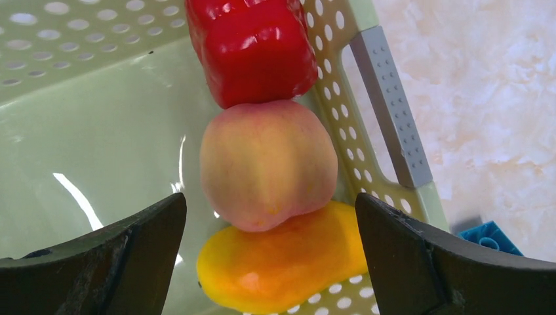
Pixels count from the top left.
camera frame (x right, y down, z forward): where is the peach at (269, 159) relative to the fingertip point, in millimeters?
(0, -21, -10)
